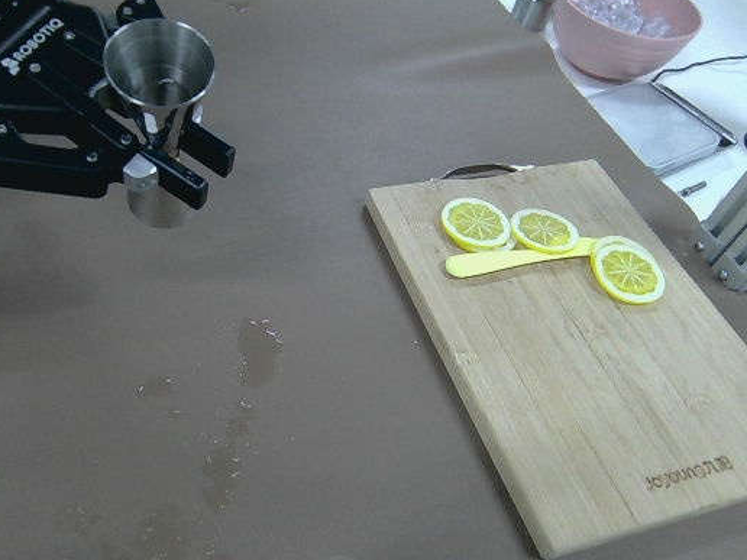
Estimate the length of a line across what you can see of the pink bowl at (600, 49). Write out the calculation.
Real span ≈ 18.9 cm
Edges: (553, 25), (699, 25)
Span in the image = 699 - 553 = 146 px
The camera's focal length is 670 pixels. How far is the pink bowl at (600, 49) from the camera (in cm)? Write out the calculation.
Distance from the camera = focal length × real span / span in the image = 670 × 18.9 / 146 = 86.7 cm
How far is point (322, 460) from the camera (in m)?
0.45
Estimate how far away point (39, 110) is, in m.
0.32
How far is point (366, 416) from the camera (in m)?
0.47
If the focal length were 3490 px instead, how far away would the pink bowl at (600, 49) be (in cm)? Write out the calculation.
Distance from the camera = focal length × real span / span in the image = 3490 × 18.9 / 146 = 451.8 cm
